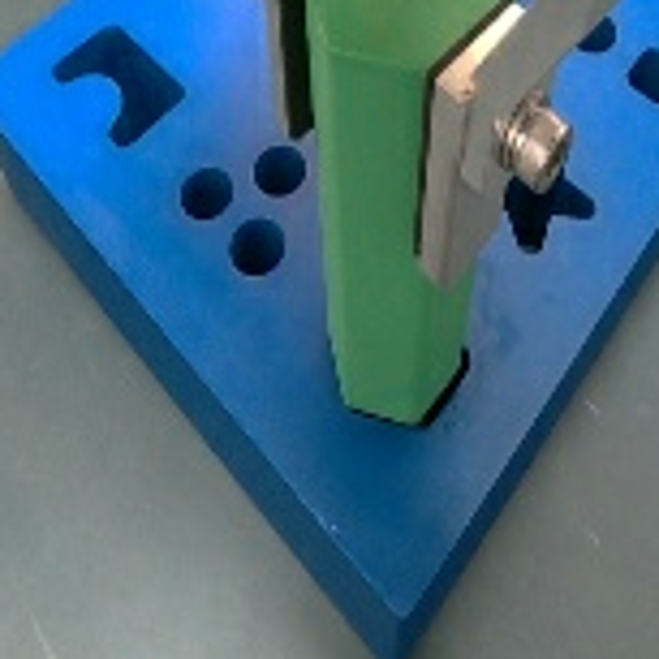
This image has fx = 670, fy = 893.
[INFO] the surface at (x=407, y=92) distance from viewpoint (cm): 11.6
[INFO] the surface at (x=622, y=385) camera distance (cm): 25.5
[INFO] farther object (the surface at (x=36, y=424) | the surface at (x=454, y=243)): surface at (x=36, y=424)
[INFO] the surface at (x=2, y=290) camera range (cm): 28.4
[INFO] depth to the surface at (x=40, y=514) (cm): 24.2
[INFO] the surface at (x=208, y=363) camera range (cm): 20.7
